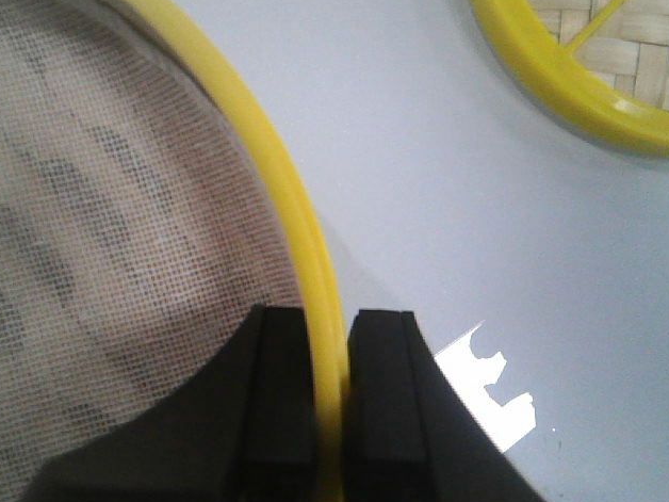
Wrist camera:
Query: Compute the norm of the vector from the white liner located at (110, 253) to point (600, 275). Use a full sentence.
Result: Taking depth into account, the white liner located at (110, 253) and point (600, 275) are 0.213 m apart.
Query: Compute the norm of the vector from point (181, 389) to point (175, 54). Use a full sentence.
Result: Taking depth into account, point (181, 389) and point (175, 54) are 0.069 m apart.
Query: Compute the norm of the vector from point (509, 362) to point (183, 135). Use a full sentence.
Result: Taking depth into account, point (509, 362) and point (183, 135) are 0.170 m apart.
